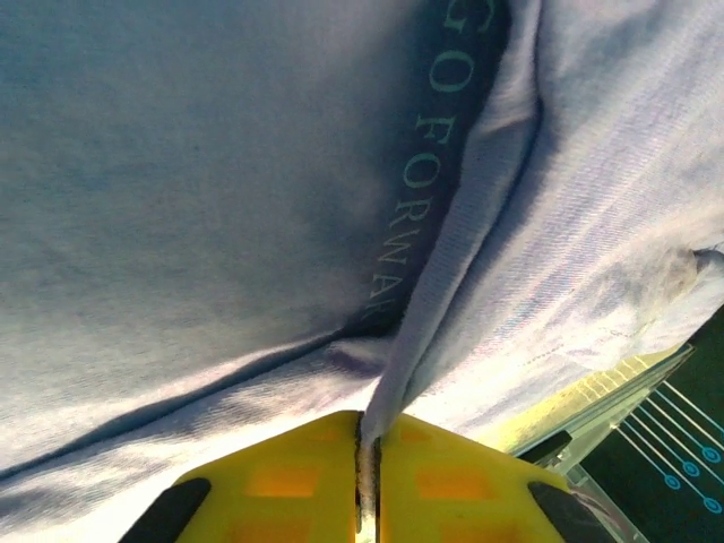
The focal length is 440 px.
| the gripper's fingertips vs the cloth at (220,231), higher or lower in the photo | lower |
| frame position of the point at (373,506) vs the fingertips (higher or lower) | lower |
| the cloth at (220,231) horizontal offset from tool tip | 2.4 cm left |
